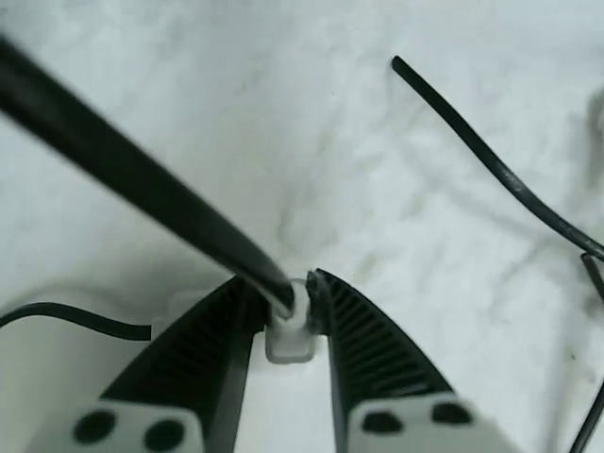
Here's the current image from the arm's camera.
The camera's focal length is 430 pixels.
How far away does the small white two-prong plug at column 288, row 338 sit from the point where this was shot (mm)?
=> 121 millimeters
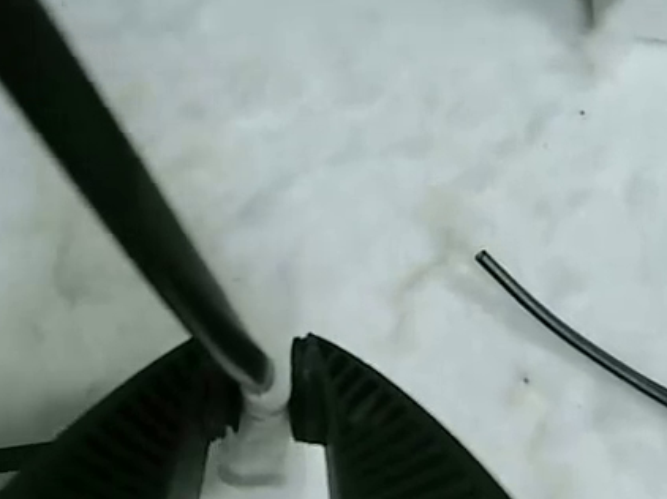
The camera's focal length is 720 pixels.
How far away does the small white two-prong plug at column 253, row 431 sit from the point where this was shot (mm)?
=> 130 millimeters
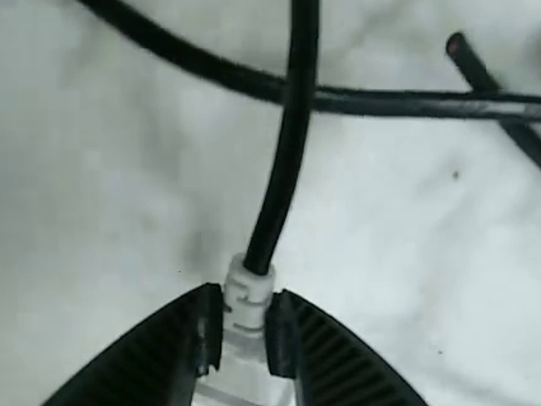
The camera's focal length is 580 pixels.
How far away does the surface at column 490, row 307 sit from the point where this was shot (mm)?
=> 148 millimeters
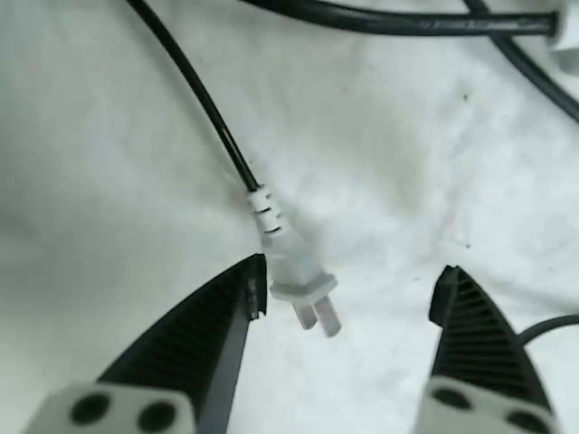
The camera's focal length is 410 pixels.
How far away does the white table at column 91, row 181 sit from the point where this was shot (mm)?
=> 132 millimeters
